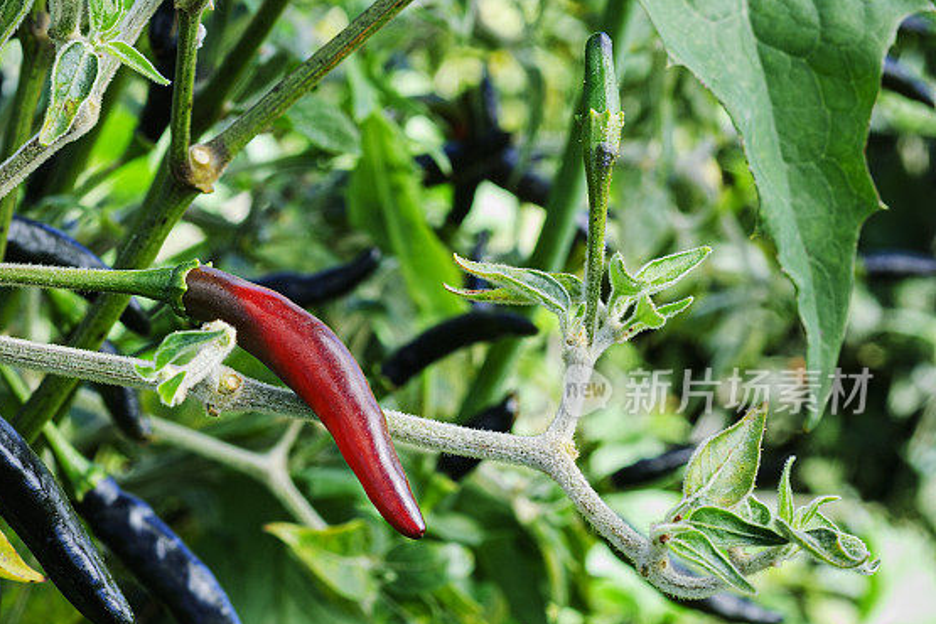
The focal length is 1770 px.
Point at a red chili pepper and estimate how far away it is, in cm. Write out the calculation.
Location: (314, 381)
Edges: (206, 267), (422, 533)
Apparent span = √((422 - 206)² + (533 - 267)²) = 343 px
Real span ≈ 7.4 cm
Depth = focal length × real span / apparent span = 1770 × 7.4 / 343 = 38.2 cm
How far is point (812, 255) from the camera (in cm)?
41.7
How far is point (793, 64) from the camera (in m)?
0.43
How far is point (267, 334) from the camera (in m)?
0.38
